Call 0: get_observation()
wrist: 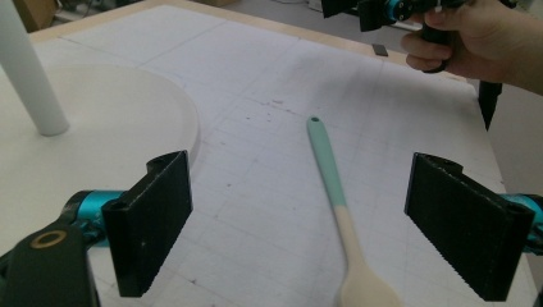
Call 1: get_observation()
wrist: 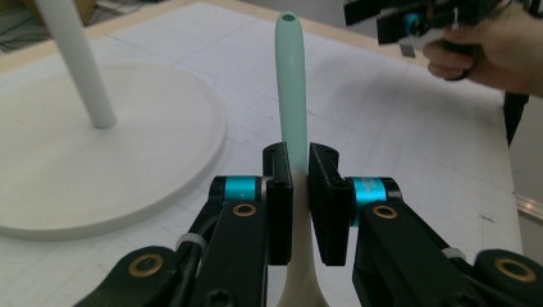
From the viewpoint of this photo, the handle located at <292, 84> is 102 mm away.
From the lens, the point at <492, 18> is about 229 mm away.
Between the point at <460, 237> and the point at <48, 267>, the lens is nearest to the point at <48, 267>.
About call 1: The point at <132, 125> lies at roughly 232 mm from the camera.
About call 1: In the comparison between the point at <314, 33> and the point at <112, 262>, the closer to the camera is the point at <112, 262>.
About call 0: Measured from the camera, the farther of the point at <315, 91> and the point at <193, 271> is the point at <315, 91>.
